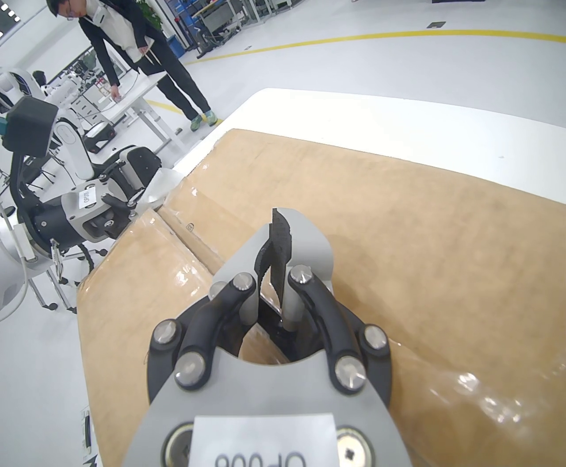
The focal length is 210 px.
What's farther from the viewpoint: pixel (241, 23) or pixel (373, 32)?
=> My answer is pixel (241, 23).
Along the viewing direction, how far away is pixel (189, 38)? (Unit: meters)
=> Approximately 4.41 m.
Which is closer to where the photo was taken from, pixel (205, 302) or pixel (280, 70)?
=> pixel (205, 302)
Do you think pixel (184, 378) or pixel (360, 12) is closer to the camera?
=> Should be pixel (184, 378).
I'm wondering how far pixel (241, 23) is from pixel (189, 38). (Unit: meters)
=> Just about 1.23 m.
